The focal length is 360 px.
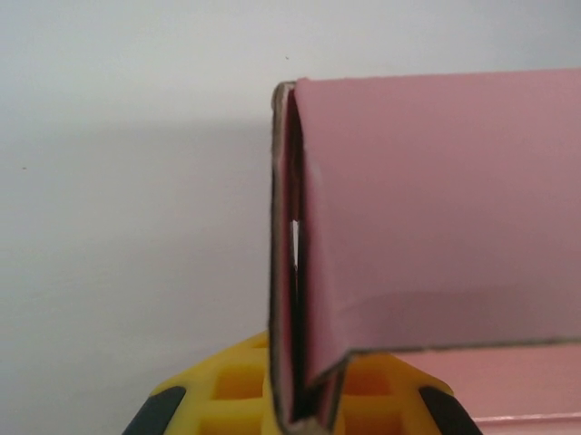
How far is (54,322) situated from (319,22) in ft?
1.049

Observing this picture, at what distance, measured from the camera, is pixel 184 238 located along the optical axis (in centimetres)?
20.0

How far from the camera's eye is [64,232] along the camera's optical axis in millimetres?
184

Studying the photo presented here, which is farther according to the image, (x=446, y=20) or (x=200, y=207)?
(x=446, y=20)

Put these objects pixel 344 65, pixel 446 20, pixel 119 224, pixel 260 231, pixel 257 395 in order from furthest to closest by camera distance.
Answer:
pixel 446 20 > pixel 344 65 > pixel 260 231 > pixel 119 224 > pixel 257 395

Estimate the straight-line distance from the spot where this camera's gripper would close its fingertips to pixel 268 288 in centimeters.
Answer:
10.7

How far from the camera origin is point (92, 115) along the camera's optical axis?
0.725 ft

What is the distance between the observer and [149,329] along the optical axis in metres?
0.174

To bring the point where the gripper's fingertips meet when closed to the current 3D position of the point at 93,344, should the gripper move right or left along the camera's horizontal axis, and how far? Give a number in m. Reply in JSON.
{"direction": "left", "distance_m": 0.092}

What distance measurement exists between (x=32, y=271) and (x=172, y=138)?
109 mm

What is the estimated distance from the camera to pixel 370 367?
0.071m

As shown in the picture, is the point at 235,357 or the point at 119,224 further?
the point at 119,224

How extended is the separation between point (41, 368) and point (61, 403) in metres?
0.018

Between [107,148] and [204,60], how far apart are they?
10.7 cm

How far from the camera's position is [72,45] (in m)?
0.241

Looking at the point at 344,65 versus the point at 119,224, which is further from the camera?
the point at 344,65

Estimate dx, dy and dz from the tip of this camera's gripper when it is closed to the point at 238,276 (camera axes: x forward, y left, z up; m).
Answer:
(0.105, 0.029, 0.002)

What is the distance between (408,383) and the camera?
63mm

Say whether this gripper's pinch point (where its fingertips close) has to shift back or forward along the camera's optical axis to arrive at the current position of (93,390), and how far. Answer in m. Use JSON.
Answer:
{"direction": "forward", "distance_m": 0.063}

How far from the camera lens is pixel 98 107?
0.739 ft

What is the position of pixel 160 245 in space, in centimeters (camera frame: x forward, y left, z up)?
(19.5, 7.0, -1.5)

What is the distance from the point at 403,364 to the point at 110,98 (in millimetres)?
238

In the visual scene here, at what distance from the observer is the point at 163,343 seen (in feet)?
0.565

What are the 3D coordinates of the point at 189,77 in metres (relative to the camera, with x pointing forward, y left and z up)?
(0.258, 0.072, 0.102)

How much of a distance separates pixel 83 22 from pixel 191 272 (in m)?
0.204

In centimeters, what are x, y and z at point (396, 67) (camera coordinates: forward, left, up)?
(33.5, -10.3, 14.2)

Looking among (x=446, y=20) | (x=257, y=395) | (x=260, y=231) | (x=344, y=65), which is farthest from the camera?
(x=446, y=20)
